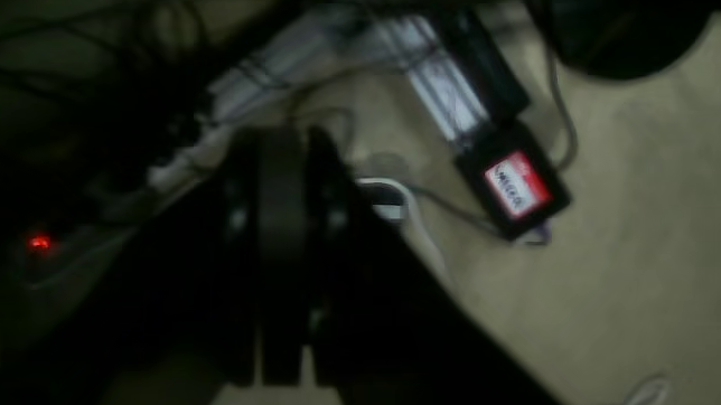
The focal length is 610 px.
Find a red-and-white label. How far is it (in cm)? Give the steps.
Location: (512, 176)
Opposite edges: (501, 161), (533, 209)
Apparent span = √((533 - 501)² + (209 - 161)²) = 58 px
Physical span ≈ 7.2 cm
Depth = focal length × physical span / apparent span = 610 × 7.2 / 58 = 75.7 cm
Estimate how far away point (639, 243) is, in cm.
85.4
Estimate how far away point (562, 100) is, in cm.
80.5
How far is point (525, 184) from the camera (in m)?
0.728
